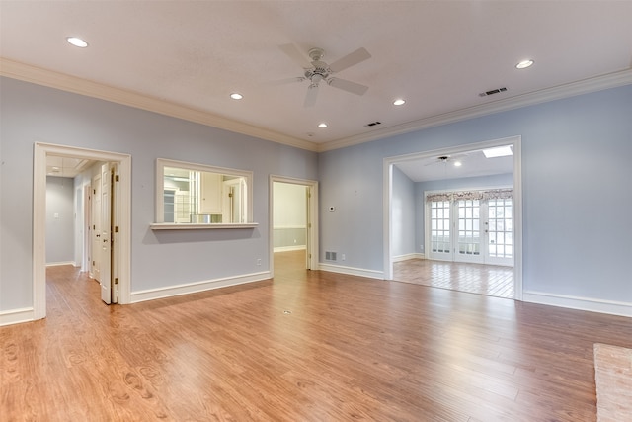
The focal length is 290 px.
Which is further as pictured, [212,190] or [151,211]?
[212,190]

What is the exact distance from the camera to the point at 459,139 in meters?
4.86

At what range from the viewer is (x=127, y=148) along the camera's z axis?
13.6ft

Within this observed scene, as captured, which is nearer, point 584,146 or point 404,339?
point 404,339

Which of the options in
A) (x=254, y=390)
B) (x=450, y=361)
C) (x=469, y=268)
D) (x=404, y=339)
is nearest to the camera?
(x=254, y=390)

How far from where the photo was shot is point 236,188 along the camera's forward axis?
743cm

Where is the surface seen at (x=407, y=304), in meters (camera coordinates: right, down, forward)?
(1.29, 1.32, 4.04)

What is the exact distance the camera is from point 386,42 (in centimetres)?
289

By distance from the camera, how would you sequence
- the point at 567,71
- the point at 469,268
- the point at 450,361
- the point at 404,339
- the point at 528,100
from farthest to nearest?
the point at 469,268
the point at 528,100
the point at 567,71
the point at 404,339
the point at 450,361

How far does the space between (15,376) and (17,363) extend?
28 cm

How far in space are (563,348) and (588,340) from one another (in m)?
0.43

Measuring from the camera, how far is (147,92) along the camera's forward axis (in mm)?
4059

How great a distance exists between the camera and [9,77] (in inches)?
130

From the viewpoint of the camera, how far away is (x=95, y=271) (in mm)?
5863

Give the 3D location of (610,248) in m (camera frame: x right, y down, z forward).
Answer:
(3.73, 0.48, 3.63)

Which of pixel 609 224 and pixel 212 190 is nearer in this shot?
pixel 609 224

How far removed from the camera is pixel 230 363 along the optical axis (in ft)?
7.88

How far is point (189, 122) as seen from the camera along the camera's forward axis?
15.7 feet

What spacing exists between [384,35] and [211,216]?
6.20m

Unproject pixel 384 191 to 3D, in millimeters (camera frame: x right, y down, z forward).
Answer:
(1396, -402, 5828)

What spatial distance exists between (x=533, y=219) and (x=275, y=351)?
401 centimetres

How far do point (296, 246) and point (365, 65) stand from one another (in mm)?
9270

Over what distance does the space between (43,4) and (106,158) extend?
200cm
